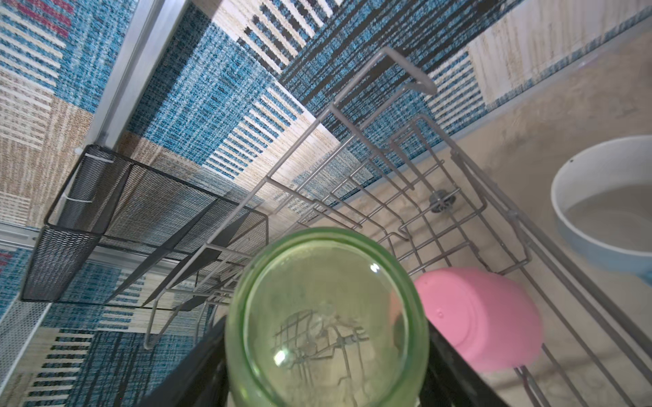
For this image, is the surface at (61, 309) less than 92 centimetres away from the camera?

Yes

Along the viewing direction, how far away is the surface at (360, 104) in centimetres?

Around 35.3 centimetres

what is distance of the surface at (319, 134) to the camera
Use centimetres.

Around 39.0 centimetres

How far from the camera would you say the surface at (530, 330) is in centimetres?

Around 17.3 centimetres

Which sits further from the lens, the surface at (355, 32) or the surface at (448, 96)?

The surface at (448, 96)

